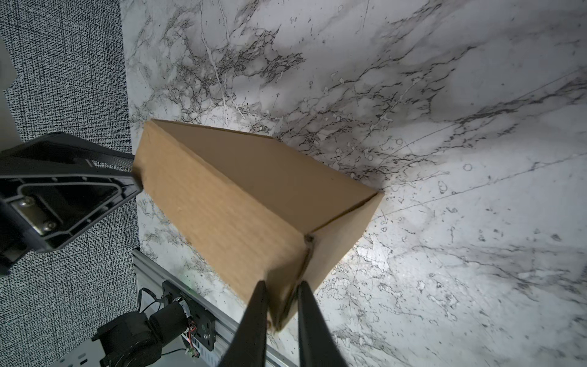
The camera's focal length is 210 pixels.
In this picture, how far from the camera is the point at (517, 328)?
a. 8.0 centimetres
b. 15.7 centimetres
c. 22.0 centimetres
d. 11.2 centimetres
b. 15.7 centimetres
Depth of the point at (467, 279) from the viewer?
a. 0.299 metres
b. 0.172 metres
b. 0.172 metres
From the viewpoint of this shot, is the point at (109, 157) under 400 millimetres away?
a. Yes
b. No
a. Yes
